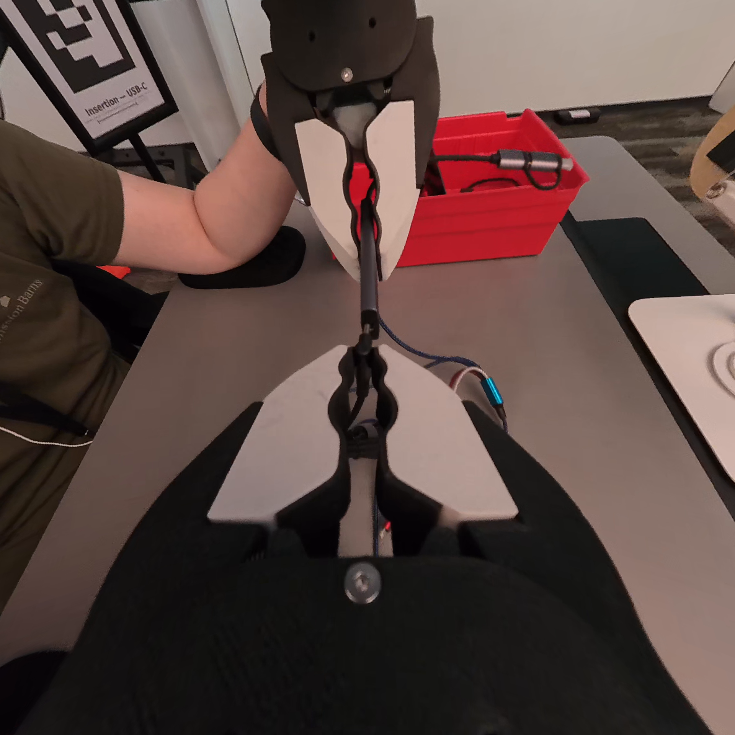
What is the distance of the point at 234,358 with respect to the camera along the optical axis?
1.215ft

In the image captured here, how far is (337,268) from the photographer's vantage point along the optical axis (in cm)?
44.8

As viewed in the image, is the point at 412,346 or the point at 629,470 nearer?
the point at 629,470

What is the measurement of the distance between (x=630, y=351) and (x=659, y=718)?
384 mm

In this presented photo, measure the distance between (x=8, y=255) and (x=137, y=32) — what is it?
0.692 m

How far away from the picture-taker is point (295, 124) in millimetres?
169

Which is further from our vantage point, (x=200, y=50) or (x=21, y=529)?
(x=200, y=50)

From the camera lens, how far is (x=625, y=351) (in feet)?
1.087

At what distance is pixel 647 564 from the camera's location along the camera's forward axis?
0.229 m

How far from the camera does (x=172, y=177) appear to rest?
210.3 centimetres

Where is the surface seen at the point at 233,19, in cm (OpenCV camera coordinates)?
(-84.6, -219.5, 194.4)

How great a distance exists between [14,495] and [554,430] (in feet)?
1.711

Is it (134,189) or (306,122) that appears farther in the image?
(134,189)

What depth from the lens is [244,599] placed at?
48 millimetres

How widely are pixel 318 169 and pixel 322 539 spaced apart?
0.878 feet

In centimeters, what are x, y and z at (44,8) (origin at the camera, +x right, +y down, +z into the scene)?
(-54.5, -60.5, 52.0)

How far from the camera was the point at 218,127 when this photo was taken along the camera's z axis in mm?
2195

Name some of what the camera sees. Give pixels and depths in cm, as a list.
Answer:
- sign stand (91, 59): 59.1 cm
- hub (368, 258): 16.6 cm
- red bin (497, 222): 37.4 cm
- black usb-c plug (364, 356): 13.0 cm
